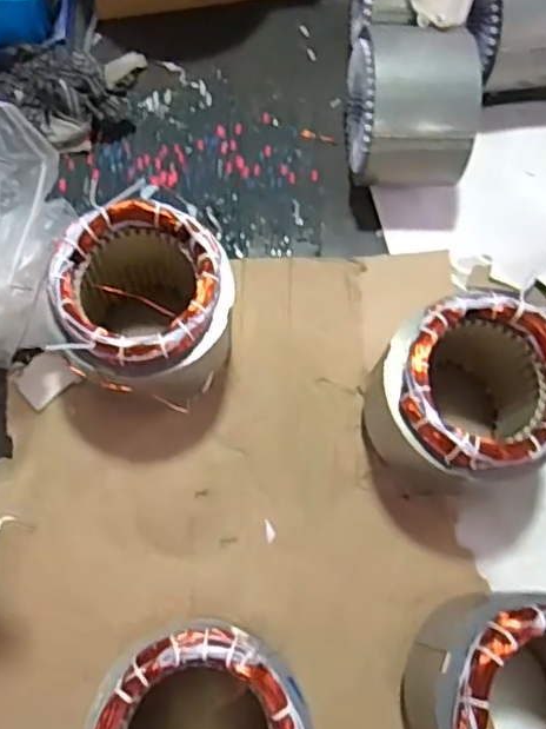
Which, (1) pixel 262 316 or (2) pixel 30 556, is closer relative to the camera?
(2) pixel 30 556

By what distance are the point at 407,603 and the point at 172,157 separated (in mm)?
528

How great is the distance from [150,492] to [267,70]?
513 millimetres

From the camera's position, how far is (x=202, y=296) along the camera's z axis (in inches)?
22.40

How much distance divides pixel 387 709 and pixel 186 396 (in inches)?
13.06

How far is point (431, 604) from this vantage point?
66.9cm

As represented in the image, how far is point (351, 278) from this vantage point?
2.494 ft

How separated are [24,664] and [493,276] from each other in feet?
1.947

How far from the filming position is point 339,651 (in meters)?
0.658

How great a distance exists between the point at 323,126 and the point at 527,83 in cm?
23.2

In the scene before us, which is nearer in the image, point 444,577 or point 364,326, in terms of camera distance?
point 444,577

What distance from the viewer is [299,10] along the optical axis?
857 millimetres

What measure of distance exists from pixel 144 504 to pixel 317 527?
0.164 metres

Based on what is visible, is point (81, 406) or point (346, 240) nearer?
point (81, 406)

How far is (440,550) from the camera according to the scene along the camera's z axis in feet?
2.239

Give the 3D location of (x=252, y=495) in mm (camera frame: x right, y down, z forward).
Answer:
(-20, 123, 684)

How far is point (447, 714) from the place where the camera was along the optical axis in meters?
0.520

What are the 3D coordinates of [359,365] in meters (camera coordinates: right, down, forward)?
(0.089, 0.000, 0.733)

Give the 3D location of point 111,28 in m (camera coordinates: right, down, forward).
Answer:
(-0.200, -0.414, 0.842)

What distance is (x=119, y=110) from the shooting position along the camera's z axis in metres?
0.766

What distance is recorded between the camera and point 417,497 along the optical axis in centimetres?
69.2
